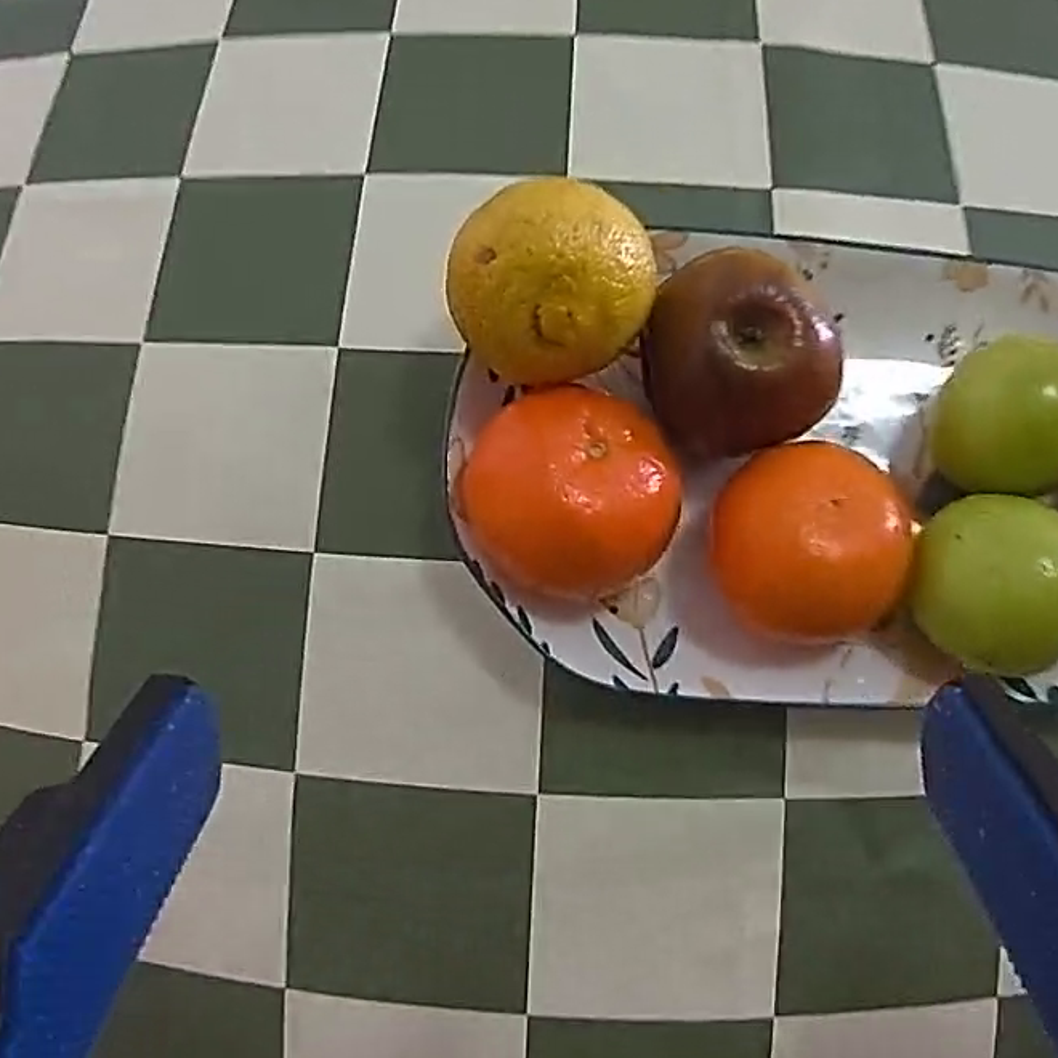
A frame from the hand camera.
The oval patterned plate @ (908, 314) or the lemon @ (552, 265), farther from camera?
the oval patterned plate

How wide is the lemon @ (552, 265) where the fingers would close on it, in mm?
approximately 59 millimeters

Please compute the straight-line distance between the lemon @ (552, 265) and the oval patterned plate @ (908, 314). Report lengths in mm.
approximately 142 millimeters

